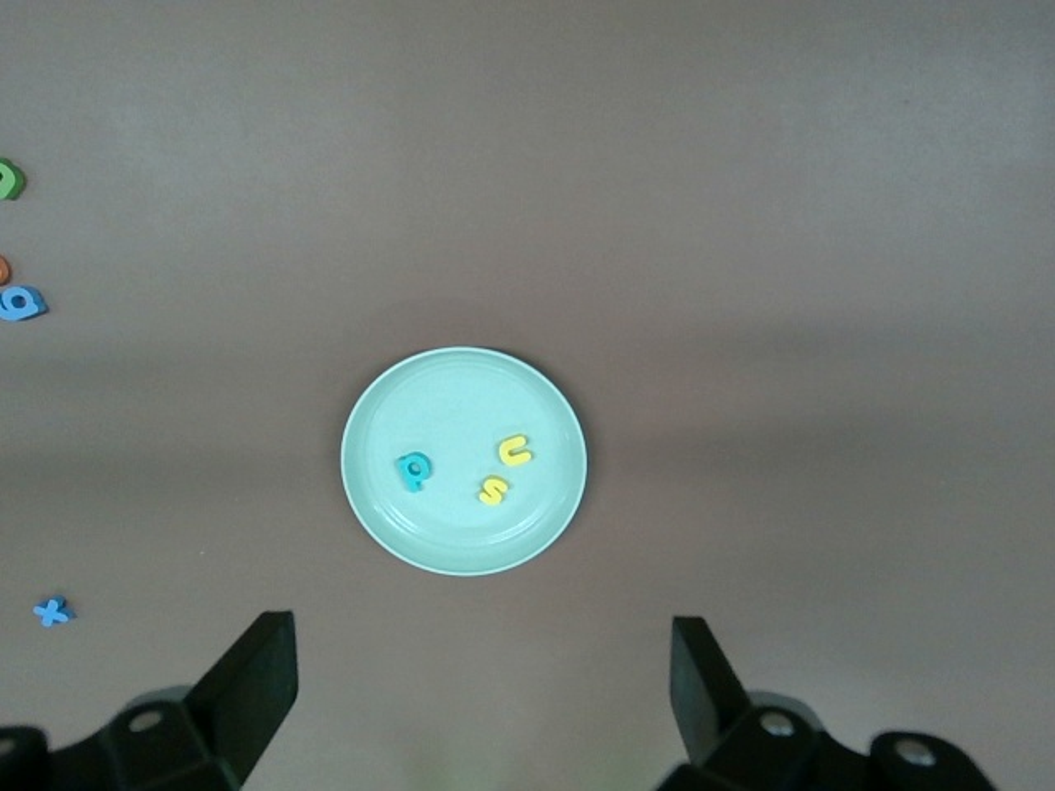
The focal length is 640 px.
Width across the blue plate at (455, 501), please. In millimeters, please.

196

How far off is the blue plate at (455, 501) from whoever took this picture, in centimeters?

54.5

